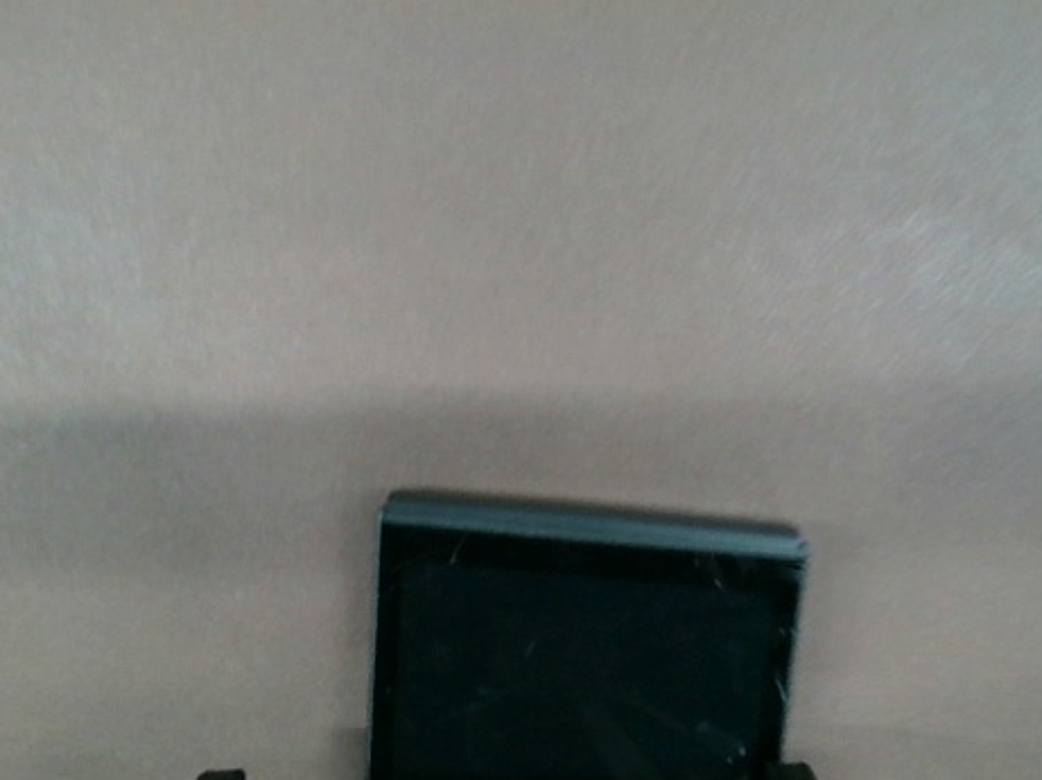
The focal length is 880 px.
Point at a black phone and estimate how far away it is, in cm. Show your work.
Position in the image: (584, 663)
Edges: (372, 719), (775, 758)
Size in the image = √((775 − 372)² + (758 − 719)²) = 405 px
Real size ≈ 7.0 cm
Distance = focal length × real size ÷ size in the image = 880 × 7.0 ÷ 405 = 15.2 cm
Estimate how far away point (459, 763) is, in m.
0.15
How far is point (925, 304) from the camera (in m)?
0.15
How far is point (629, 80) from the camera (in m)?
0.15
